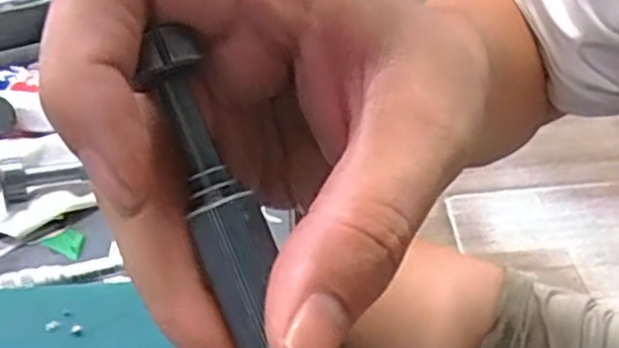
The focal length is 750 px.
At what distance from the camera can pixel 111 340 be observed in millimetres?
220

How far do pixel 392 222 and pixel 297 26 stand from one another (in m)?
0.049

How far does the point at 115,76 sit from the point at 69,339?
11.2 cm

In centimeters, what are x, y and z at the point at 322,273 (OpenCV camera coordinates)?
(0.3, 2.0, 14.7)

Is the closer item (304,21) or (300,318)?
(300,318)

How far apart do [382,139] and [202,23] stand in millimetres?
47

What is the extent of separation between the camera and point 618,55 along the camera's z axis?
36.2cm

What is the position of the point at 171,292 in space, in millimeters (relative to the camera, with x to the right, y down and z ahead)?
(-29, 25, 158)

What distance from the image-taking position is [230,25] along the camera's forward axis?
162 mm

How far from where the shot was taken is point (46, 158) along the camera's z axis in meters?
0.318

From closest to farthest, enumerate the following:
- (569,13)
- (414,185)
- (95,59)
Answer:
(95,59)
(414,185)
(569,13)

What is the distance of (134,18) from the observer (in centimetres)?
14.6

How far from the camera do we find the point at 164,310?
0.520 feet

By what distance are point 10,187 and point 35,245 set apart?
2.8 centimetres

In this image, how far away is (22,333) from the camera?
0.740 feet

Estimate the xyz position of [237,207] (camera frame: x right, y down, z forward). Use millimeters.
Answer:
(-15, 7, 154)

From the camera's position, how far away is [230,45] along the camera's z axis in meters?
0.166

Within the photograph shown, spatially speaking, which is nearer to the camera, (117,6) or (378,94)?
(117,6)

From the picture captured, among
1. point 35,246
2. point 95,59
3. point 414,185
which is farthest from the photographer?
point 35,246

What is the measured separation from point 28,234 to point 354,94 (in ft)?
0.578

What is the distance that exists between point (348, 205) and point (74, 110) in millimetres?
57

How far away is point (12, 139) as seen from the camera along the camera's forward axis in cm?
34.1

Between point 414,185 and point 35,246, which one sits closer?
point 414,185
